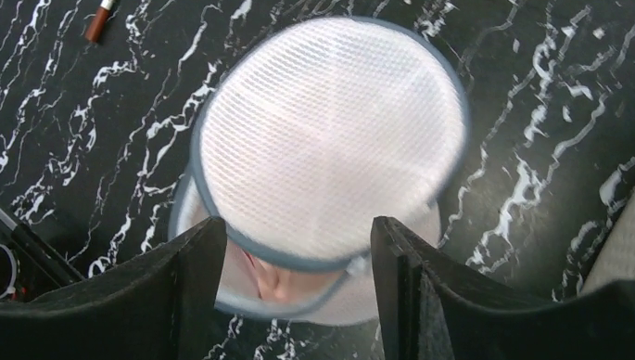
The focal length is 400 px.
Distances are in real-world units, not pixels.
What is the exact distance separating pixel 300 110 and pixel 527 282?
0.219 m

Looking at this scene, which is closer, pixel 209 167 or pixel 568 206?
pixel 209 167

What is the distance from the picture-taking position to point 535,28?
0.324m

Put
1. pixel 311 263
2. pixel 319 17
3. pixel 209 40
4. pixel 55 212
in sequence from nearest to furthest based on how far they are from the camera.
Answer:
pixel 311 263 < pixel 319 17 < pixel 209 40 < pixel 55 212

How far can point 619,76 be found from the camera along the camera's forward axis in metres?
0.301

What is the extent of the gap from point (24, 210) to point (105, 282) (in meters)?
0.516

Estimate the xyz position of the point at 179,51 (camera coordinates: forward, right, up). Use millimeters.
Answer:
(437, -151, 140)

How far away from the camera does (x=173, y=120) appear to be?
1.412ft

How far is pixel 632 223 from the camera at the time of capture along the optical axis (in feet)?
0.840

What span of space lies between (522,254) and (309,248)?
0.645 feet

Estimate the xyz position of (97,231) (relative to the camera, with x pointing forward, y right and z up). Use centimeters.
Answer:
(45.1, -24.7, -5.8)

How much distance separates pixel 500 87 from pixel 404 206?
18.7 cm

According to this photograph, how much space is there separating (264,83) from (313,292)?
0.133 meters

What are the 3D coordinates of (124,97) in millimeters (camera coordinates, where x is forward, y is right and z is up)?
(456, -220, 93)

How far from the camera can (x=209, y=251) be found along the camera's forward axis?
12.4 centimetres

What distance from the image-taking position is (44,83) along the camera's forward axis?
0.501 meters

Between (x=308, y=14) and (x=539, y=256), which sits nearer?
(x=539, y=256)

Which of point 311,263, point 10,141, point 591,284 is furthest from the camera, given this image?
point 10,141

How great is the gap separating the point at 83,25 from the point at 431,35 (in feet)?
1.358

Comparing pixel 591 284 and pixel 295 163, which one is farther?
pixel 591 284

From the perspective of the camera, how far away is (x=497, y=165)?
324mm

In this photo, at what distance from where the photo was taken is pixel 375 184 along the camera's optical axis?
217mm

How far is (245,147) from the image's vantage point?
0.794ft
